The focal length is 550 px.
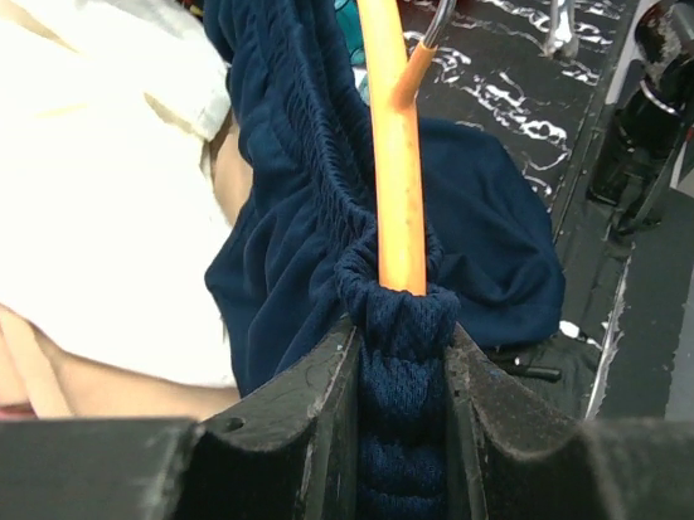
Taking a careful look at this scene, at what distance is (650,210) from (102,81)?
0.45 metres

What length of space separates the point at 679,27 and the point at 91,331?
18.05 inches

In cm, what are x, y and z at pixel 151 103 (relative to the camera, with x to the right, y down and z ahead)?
(-14.5, -11.7, 42.5)

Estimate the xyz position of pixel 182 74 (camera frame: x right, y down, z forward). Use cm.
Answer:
(-13.1, -15.0, 45.4)

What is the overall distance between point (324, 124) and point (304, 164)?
1.8 centimetres

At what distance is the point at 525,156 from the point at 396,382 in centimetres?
42.5

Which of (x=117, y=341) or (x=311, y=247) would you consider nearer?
(x=311, y=247)

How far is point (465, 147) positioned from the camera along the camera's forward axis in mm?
460

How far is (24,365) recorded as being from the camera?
33.6cm

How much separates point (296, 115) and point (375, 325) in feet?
0.36

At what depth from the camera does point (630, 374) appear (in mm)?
391

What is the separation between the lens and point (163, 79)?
17.45 inches

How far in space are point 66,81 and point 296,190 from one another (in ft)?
0.98

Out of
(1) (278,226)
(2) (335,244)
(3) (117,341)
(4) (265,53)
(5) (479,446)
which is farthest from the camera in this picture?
(3) (117,341)

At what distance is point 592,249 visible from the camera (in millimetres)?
444

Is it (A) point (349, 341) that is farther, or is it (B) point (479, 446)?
(A) point (349, 341)

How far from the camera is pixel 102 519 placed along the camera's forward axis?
3.2 centimetres

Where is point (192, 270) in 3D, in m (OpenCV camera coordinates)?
(-0.098, 0.006, 0.363)

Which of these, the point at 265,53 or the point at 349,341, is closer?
the point at 349,341

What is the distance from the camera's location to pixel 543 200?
1.525 feet

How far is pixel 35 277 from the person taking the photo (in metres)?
0.35

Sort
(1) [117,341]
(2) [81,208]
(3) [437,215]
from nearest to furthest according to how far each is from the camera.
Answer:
1. (1) [117,341]
2. (2) [81,208]
3. (3) [437,215]

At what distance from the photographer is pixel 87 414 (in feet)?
1.10
